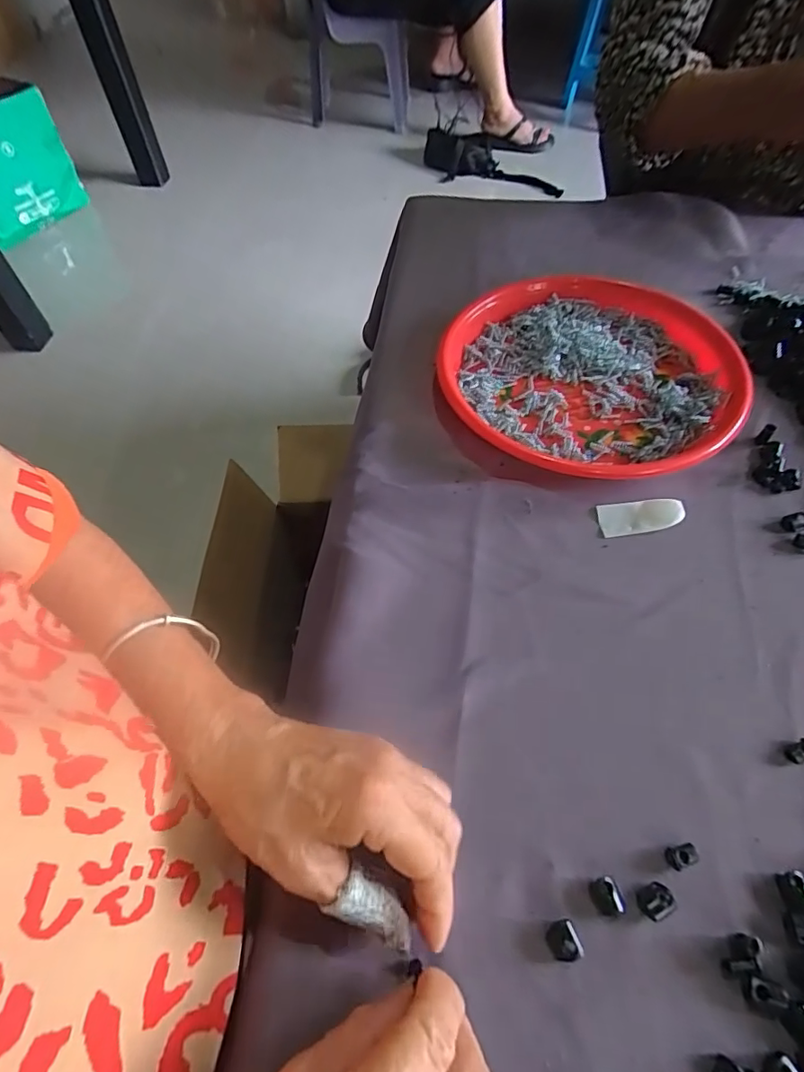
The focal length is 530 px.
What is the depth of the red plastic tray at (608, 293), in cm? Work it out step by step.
Edges: (437, 347), (750, 410)
Actual size ≈ 26.3 cm
Size in the image = √((750 − 437)² + (410 − 347)²) = 319 px
Distance = focal length × actual size / size in the image = 530 × 26.3 / 319 = 43.7 cm
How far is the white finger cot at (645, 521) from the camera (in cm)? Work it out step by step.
Edges: (597, 523), (685, 512)
Actual size ≈ 6.2 cm
Size in the image = √((685 − 597)² + (523 − 512)²) = 89 px
Distance = focal length × actual size / size in the image = 530 × 6.2 / 89 = 36.9 cm
